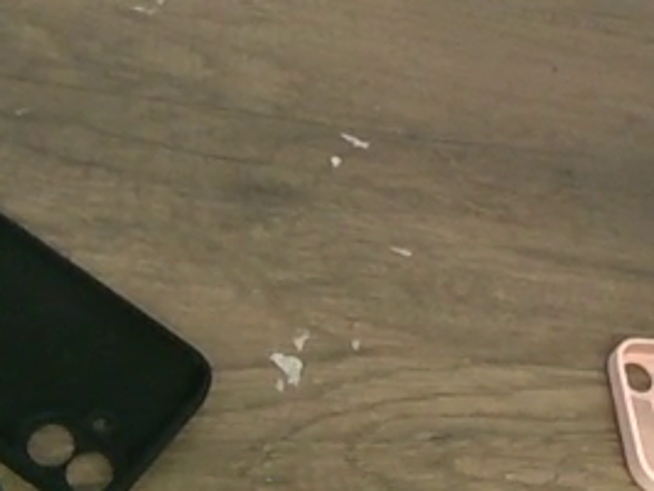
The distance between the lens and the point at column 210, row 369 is 15.6 inches.
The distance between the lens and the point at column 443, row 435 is 16.2 inches.
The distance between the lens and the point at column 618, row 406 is 17.2 inches.
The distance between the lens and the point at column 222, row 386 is 15.9 inches.
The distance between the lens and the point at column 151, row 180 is 18.0 inches.
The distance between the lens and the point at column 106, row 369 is 15.4 inches.
